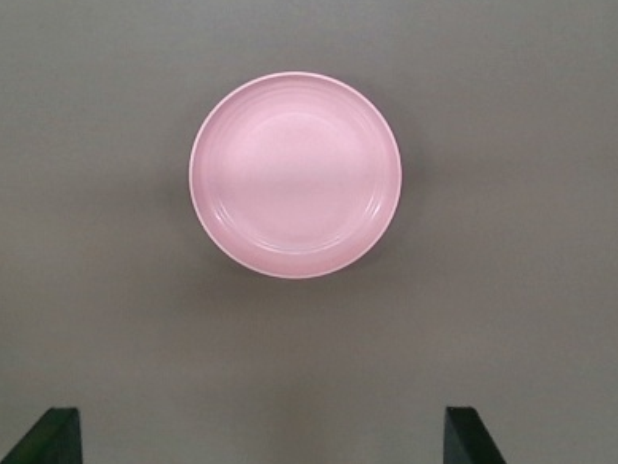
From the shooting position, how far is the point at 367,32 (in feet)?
1.825

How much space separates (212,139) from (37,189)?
0.593 ft

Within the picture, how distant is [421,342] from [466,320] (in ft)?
0.170

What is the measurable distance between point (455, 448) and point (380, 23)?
47.8cm

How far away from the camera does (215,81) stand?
56.7 centimetres

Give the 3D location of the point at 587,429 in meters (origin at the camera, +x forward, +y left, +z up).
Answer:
(0.694, -0.306, -0.217)

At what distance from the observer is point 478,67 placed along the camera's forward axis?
1.865 ft

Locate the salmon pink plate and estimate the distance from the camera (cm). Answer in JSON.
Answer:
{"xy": [296, 174], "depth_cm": 59.4}

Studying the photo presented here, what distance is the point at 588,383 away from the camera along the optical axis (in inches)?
26.60

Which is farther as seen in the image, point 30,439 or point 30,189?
point 30,189

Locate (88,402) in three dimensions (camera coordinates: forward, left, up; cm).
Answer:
(66.8, 23.6, -18.2)

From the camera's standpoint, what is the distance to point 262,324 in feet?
2.116

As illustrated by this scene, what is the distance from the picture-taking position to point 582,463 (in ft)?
2.321

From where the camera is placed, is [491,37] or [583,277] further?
[583,277]

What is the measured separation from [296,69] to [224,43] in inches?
2.75

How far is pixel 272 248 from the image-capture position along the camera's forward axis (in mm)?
609

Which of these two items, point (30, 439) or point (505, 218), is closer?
point (30, 439)

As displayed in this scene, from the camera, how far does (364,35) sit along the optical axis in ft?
1.829
